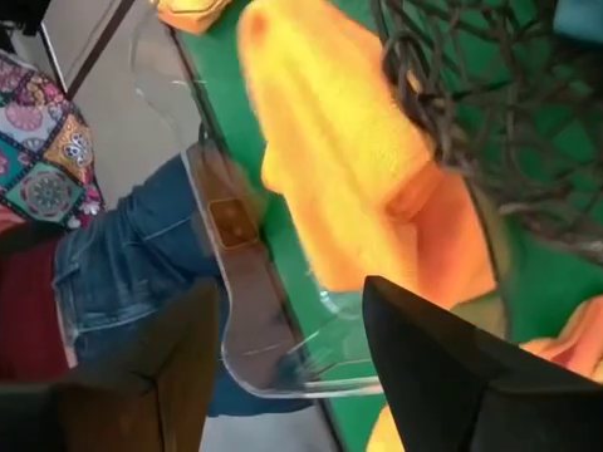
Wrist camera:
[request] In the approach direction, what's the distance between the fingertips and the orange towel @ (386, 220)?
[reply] 3.5 in in the pointing direction.
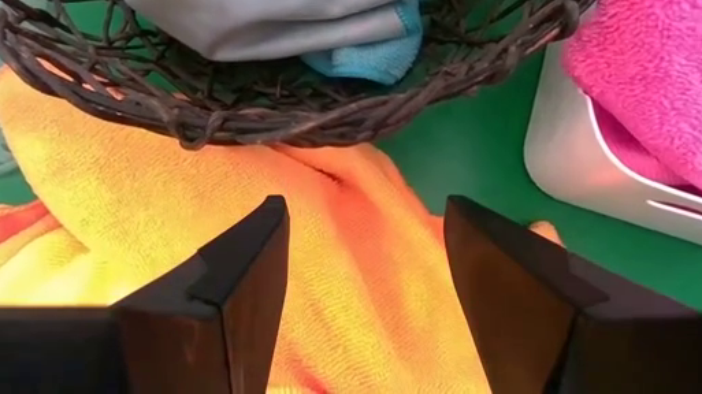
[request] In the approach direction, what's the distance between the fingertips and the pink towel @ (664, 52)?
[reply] 2.5 in in the pointing direction.
